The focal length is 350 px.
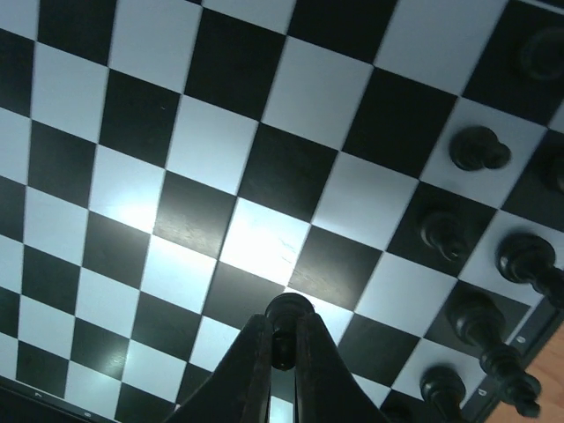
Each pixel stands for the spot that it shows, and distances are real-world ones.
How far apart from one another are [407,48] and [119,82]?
109mm

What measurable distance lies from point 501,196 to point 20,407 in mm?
280

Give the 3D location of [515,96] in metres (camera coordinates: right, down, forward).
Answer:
(0.079, -0.039, 0.115)

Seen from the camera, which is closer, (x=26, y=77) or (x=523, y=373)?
(x=523, y=373)

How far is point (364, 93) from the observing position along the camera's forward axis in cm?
12.3

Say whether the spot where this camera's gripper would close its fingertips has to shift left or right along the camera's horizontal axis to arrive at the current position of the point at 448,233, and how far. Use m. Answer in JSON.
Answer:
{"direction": "right", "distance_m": 0.056}

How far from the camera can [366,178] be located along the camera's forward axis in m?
0.13

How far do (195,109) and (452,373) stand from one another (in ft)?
0.52

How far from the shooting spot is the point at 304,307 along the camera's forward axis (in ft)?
0.34

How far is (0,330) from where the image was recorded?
191 mm

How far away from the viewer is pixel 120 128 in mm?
141

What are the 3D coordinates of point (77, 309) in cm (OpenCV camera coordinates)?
(-10.6, 5.1, 17.7)

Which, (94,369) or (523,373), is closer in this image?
(523,373)

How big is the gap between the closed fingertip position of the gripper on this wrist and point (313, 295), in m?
0.06

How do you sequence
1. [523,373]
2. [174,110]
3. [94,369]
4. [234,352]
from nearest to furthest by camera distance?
[234,352]
[523,373]
[174,110]
[94,369]

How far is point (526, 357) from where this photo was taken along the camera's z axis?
0.476ft

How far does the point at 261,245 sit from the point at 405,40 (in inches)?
3.69

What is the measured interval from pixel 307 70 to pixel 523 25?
70 millimetres

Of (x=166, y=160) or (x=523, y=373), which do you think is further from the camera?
(x=166, y=160)

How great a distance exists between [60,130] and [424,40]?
148mm

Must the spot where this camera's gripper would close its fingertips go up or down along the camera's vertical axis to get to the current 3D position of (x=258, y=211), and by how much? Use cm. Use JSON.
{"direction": "up", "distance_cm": 3.3}

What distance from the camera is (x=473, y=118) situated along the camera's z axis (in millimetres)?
119

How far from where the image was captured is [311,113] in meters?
0.13

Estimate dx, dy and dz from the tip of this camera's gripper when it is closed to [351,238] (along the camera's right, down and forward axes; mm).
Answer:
(27, -23, 45)

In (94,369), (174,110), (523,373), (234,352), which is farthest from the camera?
(94,369)

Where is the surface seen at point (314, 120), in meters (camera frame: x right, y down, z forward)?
(0.012, -0.034, 0.128)

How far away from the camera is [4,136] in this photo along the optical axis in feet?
0.50
